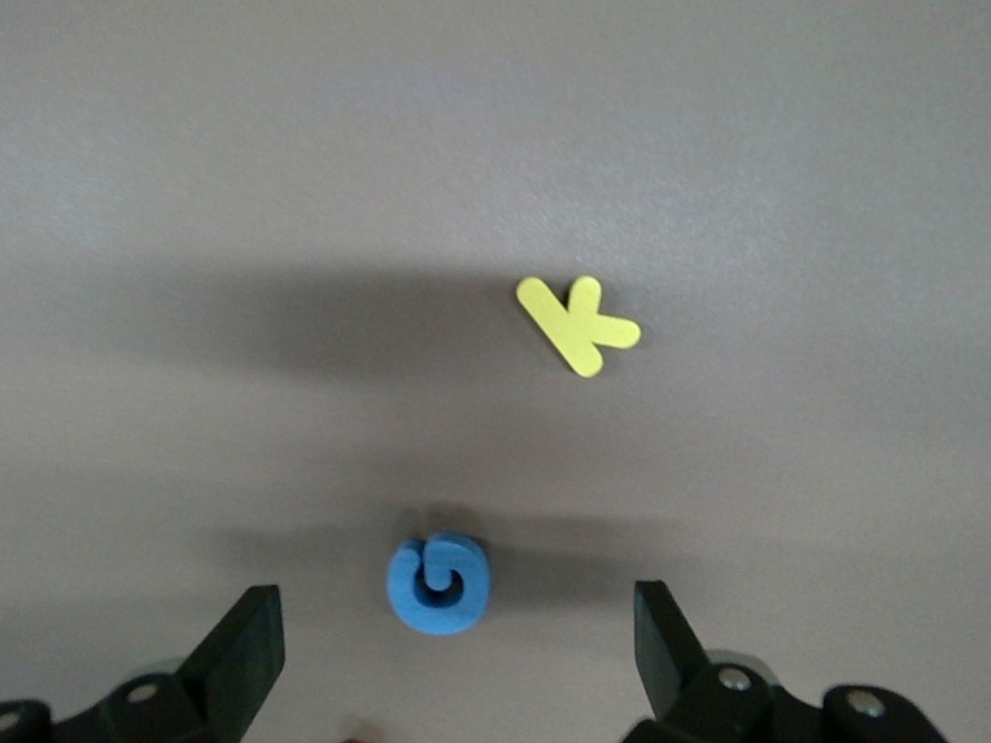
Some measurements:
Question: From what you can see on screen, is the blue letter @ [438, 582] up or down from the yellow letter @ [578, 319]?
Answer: down

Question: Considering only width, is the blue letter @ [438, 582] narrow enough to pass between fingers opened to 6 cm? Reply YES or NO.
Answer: YES

